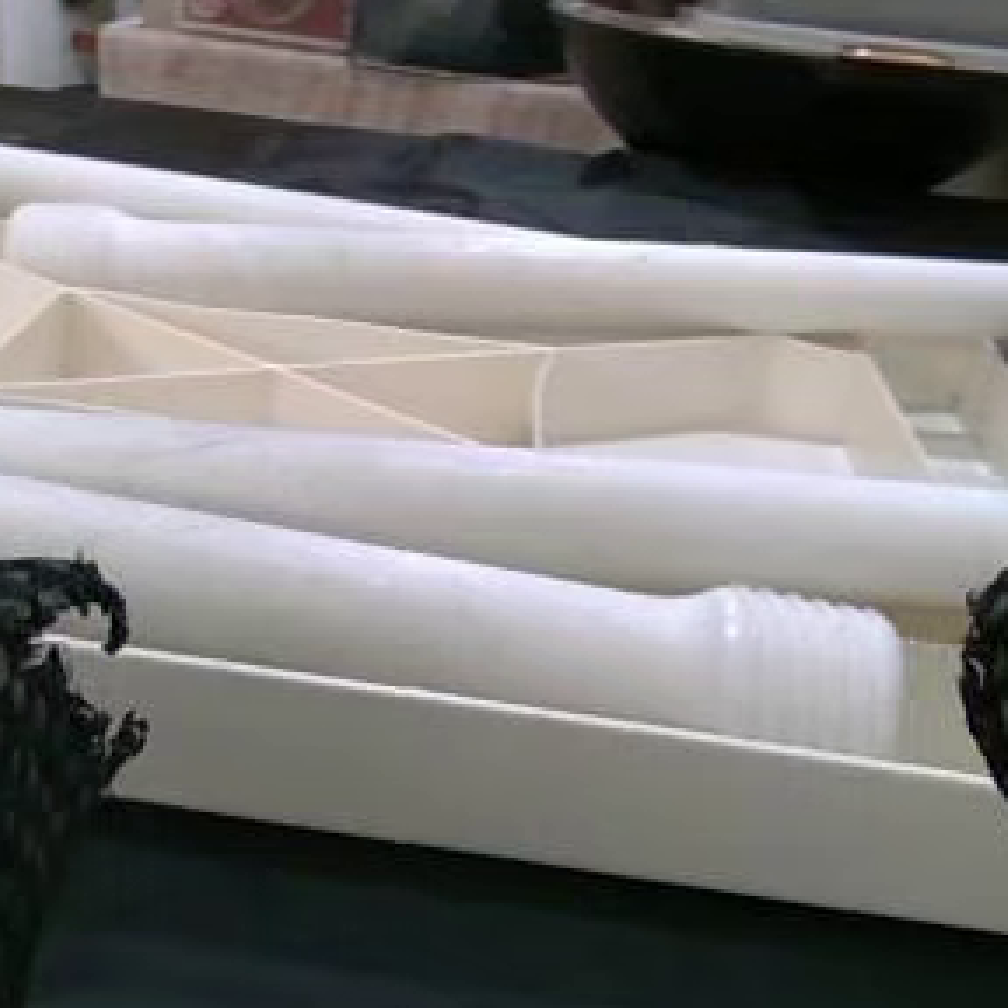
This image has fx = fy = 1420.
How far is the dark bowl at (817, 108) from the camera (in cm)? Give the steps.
True size: about 29.8 cm
Opposite edges: (565, 50), (992, 148)
Apparent size = sqrt((992 - 565)^2 + (148 - 50)^2) = 438 px
Depth = focal length * true size / apparent size = 1420 * 29.8 / 438 = 96.6 cm
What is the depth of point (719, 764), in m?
0.238
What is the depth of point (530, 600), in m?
0.257
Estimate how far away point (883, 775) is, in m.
0.236
